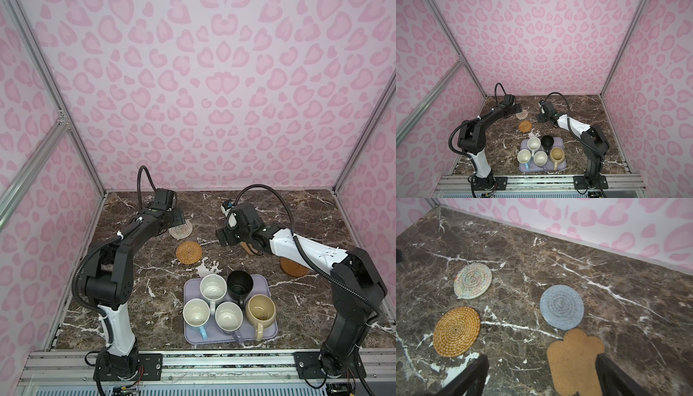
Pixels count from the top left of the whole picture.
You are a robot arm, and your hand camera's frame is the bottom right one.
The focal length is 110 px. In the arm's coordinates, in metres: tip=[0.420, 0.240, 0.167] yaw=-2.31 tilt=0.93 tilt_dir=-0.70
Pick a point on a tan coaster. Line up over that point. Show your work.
Tan coaster: pixel (574, 362)
Going straight down, the gripper lands at: (543, 357)
Error right in the picture ≈ 0.060 m
Error up in the picture ≈ -0.010 m
Picture right, in the arm's axes = (cos(yaw), sin(yaw)) = (cos(-2.31), sin(-2.31)) = (-0.674, -0.739)
Picture up, in the arm's axes = (-sin(yaw), cos(yaw)) = (0.739, -0.674)
Move = error right × picture right + error up × picture up = 0.060 × (-0.674, -0.739) + (-0.010) × (0.739, -0.674) = (-0.048, -0.038) m
New position = tip + move = (0.420, 0.240) + (-0.048, -0.038) = (0.372, 0.202) m
Length of the move = √((-0.048)² + (-0.038)²) = 0.061 m
Lined up already (within 0.02 m)? 0.061 ≥ 0.02, so no
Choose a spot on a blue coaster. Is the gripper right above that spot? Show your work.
Blue coaster: pixel (562, 307)
Going straight down, the gripper lands at: (543, 357)
Error right in the picture ≈ 0.045 m
Error up in the picture ≈ 0.099 m
Picture right, in the arm's axes = (cos(yaw), sin(yaw)) = (cos(-2.31), sin(-2.31)) = (-0.674, -0.739)
Picture up, in the arm's axes = (-sin(yaw), cos(yaw)) = (0.739, -0.674)
Move = error right × picture right + error up × picture up = 0.045 × (-0.674, -0.739) + 0.099 × (0.739, -0.674) = (0.043, -0.100) m
New position = tip + move = (0.420, 0.240) + (0.043, -0.100) = (0.463, 0.140) m
Length of the move = √(0.043² + (-0.100)²) = 0.109 m
Lined up (within 0.02 m)? 0.109 ≥ 0.02, so no
